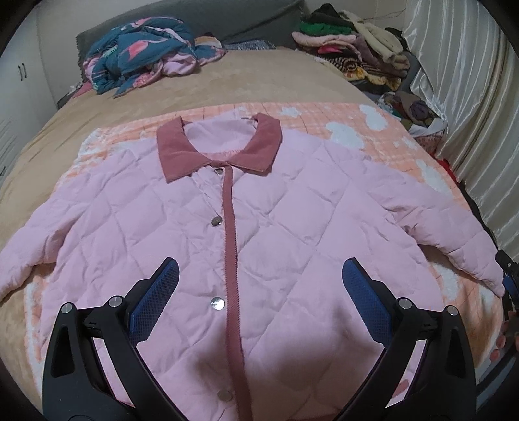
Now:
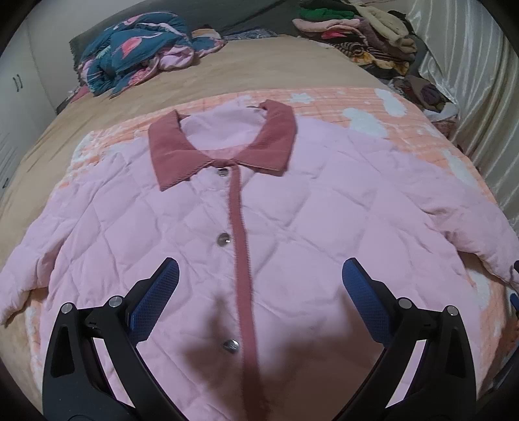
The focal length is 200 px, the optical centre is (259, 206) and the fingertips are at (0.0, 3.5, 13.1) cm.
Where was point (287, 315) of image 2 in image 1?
[263, 279]
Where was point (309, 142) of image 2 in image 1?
[291, 150]
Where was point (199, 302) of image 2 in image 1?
[195, 266]
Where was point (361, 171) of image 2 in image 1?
[332, 175]
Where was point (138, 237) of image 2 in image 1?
[146, 218]
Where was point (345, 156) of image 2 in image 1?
[320, 163]
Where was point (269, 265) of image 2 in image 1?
[252, 242]
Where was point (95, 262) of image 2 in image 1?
[105, 238]
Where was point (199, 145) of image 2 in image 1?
[199, 148]
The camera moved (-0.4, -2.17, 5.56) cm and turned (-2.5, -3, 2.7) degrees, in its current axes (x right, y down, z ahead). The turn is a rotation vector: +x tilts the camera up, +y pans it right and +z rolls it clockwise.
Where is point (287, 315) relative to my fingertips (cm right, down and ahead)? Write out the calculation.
Same point in image 1: (263, 279)
Lens distortion: too large to triangulate
Depth by eye ≈ 14.2 cm
Right of the camera ≈ 2.2 cm
Down from the camera ≈ 8.8 cm
From the fingertips = (right, down, depth) − fingertips = (2.2, 8.8, 14.2) − (0.0, 3.5, 13.1) = (2.2, 5.3, 1.1) cm
Between the fingers? no
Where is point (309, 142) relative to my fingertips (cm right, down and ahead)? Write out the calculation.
Same point in image 1: (291, 150)
Lens distortion: too large to triangulate
Depth by eye ≈ 26.3 cm
Right of the camera ≈ 7.0 cm
Down from the camera ≈ -8.9 cm
From the fingertips = (right, down, depth) − fingertips = (7.0, -8.9, 26.3) − (0.0, 3.5, 13.1) = (7.0, -12.4, 13.2) cm
Between the fingers? no
